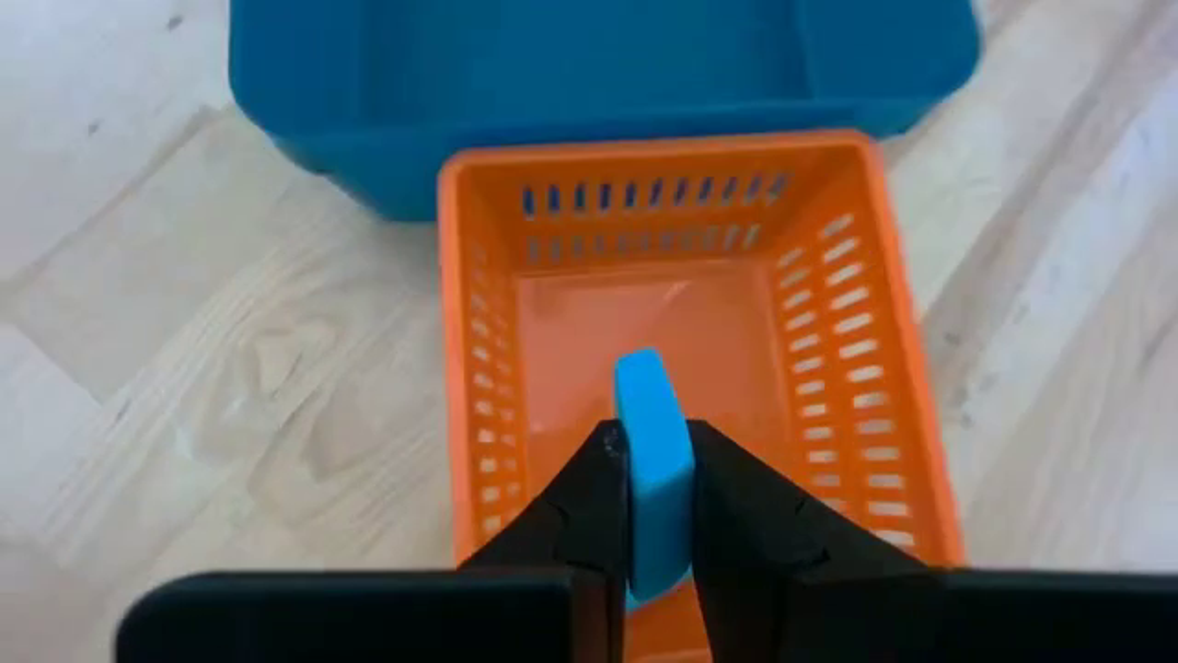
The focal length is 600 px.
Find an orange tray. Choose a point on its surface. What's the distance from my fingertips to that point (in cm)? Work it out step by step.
Where the fingertips would meet: at (649, 442), depth: about 11.0 cm
Orange tray: at (866, 332), depth: about 15.7 cm
Forward = object depth - fingertip depth = 15.7 - 11.0 = 4.7 cm
Right of the fingertips: about 6.2 cm
Down from the fingertips: about -2.1 cm
Distance = sqrt(forward^2 + right^2 + down^2) = sqrt(4.7^2 + 6.2^2 + (-2.1)^2) = 8.1 cm
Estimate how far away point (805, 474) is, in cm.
18.8
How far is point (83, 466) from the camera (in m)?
0.182
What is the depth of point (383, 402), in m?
0.190
